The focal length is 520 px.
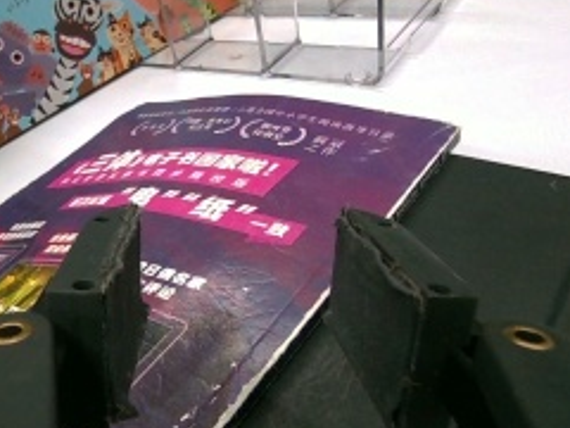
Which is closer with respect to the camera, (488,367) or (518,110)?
(488,367)

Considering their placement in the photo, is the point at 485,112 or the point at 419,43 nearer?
the point at 485,112

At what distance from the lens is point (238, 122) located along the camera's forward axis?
0.22 m

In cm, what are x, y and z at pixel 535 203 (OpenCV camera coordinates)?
(7.5, -0.3, 17.2)

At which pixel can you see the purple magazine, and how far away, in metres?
[169, 241], 0.167 metres

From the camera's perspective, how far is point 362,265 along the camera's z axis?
0.297 feet

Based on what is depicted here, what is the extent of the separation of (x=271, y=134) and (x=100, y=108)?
0.20 m

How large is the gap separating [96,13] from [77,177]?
7.51 inches

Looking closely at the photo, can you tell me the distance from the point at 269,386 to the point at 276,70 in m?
0.26

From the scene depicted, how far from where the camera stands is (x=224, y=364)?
12.9 cm

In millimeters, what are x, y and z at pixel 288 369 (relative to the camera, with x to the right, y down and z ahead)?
(1, 40, 134)

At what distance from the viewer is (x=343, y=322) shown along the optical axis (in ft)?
0.33

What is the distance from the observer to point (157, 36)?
1.343ft

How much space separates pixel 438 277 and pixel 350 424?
60mm

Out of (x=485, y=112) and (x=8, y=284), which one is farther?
(x=485, y=112)

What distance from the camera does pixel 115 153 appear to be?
0.24 m

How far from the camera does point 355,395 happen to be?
0.13 metres

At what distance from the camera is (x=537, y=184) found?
0.18 m
